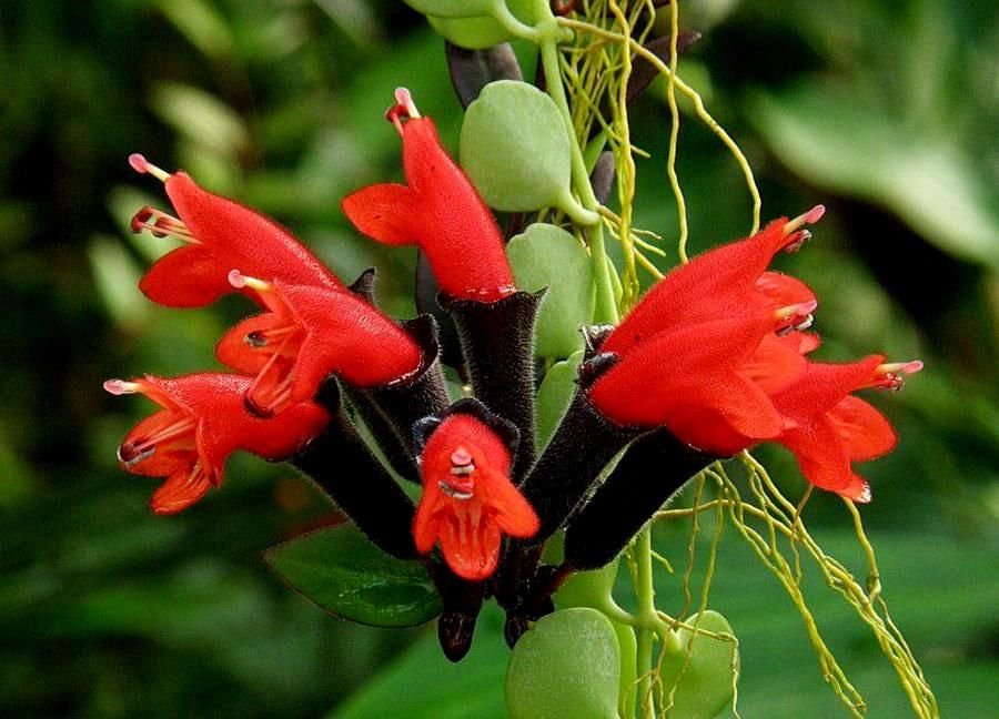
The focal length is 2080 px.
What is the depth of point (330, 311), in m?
0.25
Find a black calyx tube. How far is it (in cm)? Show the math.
Location: (501, 360)
Edges: (487, 302), (523, 475)
Size in pixels = √((523 - 487)² + (475 - 302)²) = 177 px
Actual size ≈ 2.2 cm
Distance from the camera = focal length × actual size / size in pixels = 2080 × 2.2 / 177 = 25.9 cm
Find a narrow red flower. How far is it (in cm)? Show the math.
Location: (725, 287)
Edges: (601, 347), (823, 212)
Size in pixels = √((823 - 601)² + (347 - 212)²) = 260 px
Actual size ≈ 3.2 cm
Distance from the camera = focal length × actual size / size in pixels = 2080 × 3.2 / 260 = 25.6 cm
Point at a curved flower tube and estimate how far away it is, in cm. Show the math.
Location: (204, 433)
Edges: (120, 446), (326, 417)
Size in pixels = √((326 - 120)² + (446 - 417)²) = 208 px
Actual size ≈ 2.6 cm
Distance from the camera = focal length × actual size / size in pixels = 2080 × 2.6 / 208 = 26.0 cm
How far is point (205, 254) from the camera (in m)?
0.27
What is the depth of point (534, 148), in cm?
26.2
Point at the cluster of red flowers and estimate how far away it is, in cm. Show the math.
Location: (465, 456)
Edges: (110, 384), (898, 384)
Size in pixels = 898 - 110 = 788 px
Actual size ≈ 9.7 cm
Distance from the camera = focal length × actual size / size in pixels = 2080 × 9.7 / 788 = 25.6 cm
